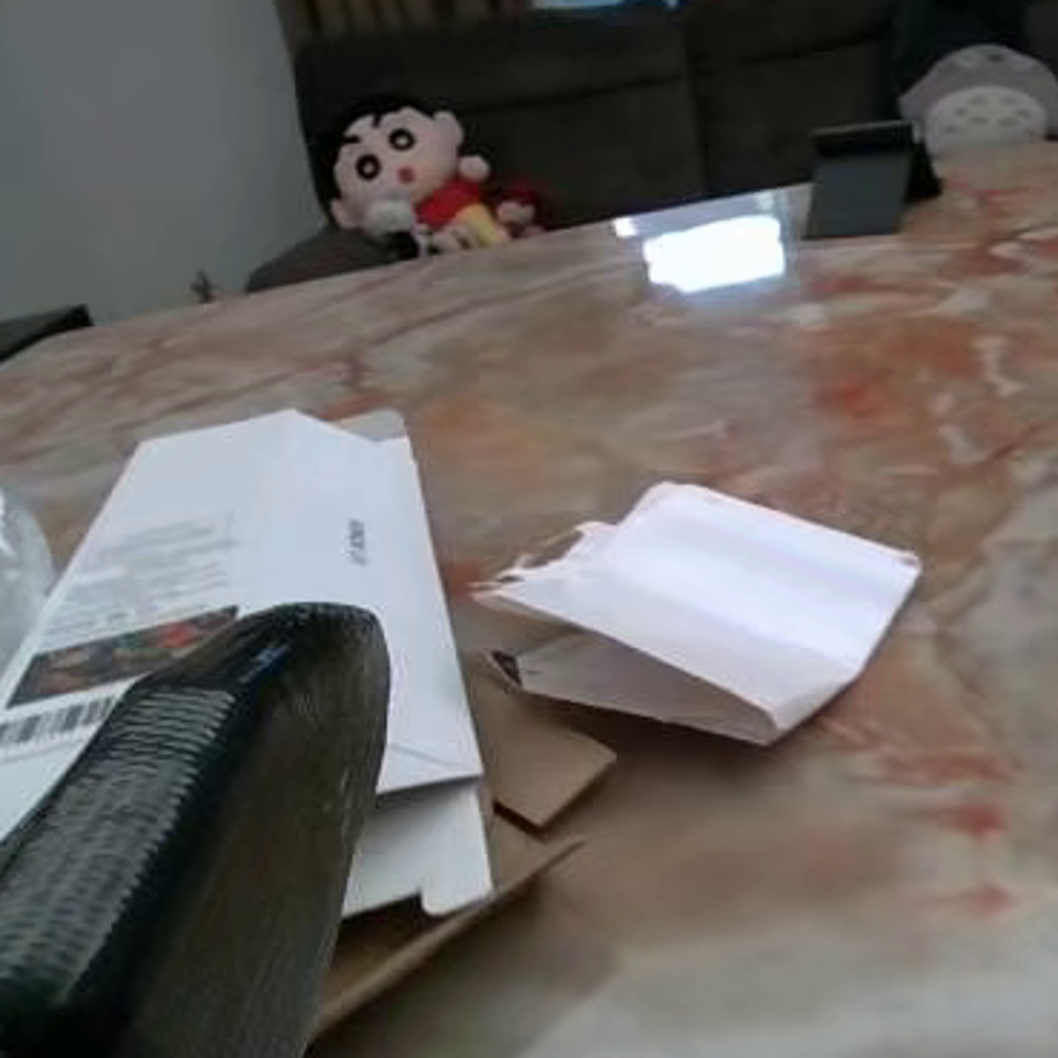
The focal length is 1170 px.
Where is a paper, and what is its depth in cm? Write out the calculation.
Location: (723, 615)
Edges: (515, 567), (873, 648)
Span in pixels = sqrt((873 - 515)^2 + (648 - 567)^2) = 367 px
True span ≈ 10.3 cm
Depth = focal length * true span / span in pixels = 1170 * 10.3 / 367 = 32.8 cm
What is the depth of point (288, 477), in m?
0.41
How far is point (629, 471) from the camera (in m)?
0.47
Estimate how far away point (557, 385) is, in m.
0.59
